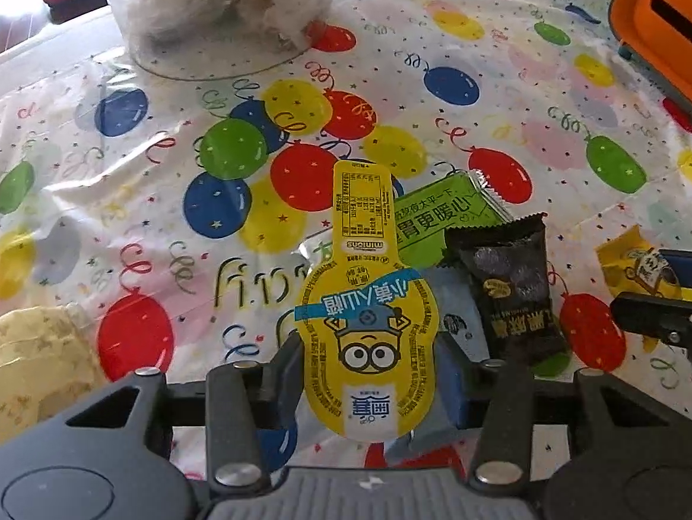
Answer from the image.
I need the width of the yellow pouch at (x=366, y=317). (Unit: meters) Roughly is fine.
0.05
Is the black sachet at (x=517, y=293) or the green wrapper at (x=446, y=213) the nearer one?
black sachet
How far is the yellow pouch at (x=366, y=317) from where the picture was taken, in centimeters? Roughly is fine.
15
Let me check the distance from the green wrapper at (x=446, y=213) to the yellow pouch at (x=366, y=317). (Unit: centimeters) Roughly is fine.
10
